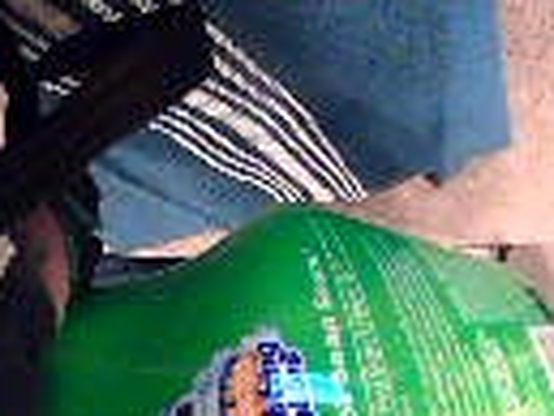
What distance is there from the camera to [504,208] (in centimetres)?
20.2

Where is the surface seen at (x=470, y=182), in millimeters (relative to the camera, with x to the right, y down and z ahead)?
(125, -19, 189)

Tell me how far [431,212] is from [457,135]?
15.9 cm

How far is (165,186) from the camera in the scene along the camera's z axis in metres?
0.188

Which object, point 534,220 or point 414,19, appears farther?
point 534,220

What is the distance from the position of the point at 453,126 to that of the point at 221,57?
2.32 inches

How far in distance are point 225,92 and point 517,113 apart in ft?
0.514

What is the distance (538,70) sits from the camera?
124 millimetres

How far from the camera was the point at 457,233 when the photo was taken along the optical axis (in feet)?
0.755

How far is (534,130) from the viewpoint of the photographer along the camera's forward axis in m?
0.150

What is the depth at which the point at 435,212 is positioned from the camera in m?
0.215

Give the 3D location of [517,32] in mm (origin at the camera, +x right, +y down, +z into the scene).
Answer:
(105, -91, 115)

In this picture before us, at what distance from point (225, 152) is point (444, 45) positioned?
0.115m

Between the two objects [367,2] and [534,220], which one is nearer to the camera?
[367,2]

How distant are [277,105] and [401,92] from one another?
0.044 m

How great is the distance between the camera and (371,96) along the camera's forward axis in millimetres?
70

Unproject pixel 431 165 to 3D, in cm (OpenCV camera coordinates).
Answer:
(4.4, -1.3, 8.8)

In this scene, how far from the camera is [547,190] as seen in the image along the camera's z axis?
0.181 meters

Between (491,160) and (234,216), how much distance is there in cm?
17.1

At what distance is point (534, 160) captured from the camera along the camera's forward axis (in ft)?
0.543
